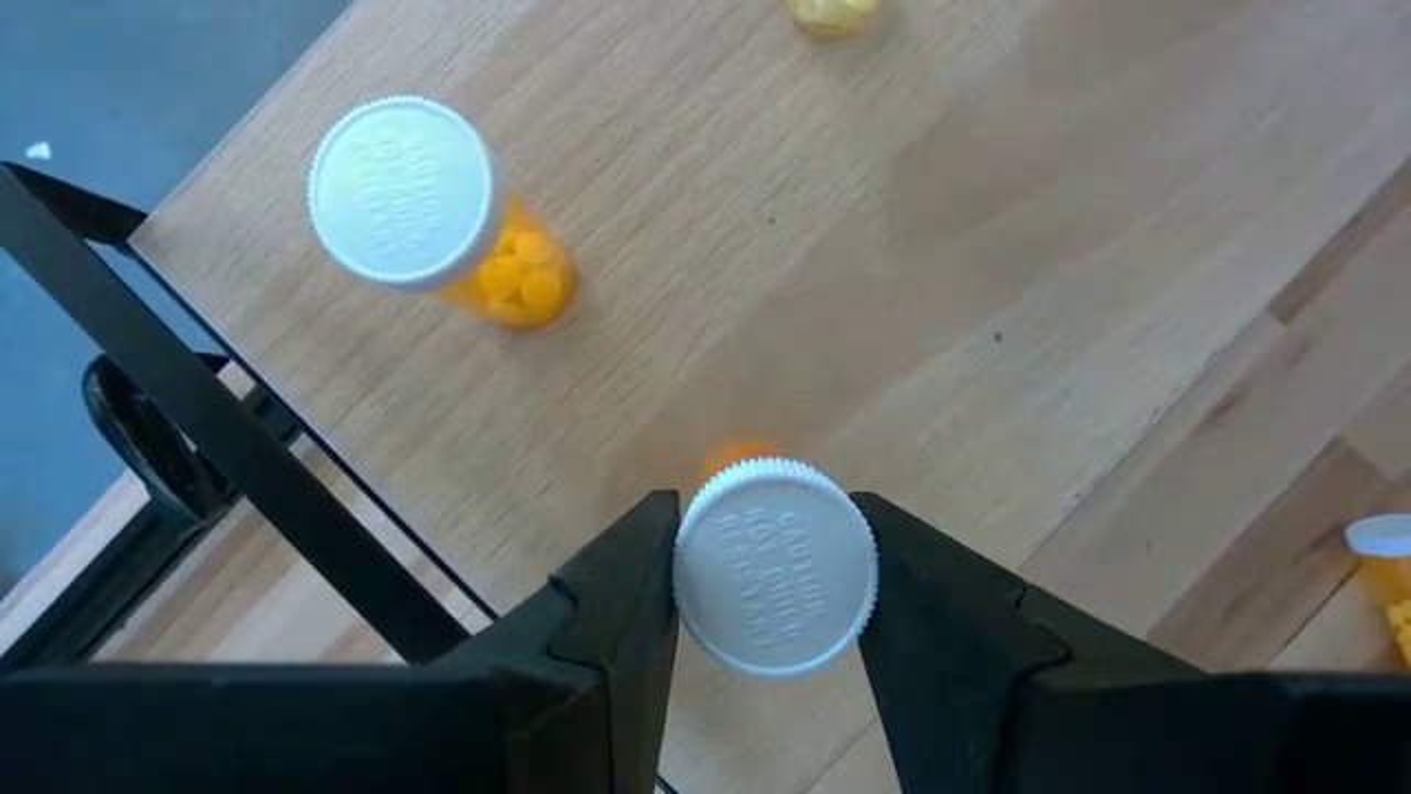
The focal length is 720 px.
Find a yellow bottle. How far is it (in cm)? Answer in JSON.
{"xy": [424, 223], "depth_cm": 9.8}
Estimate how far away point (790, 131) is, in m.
0.157
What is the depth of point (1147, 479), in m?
0.294
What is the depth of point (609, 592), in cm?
7.2
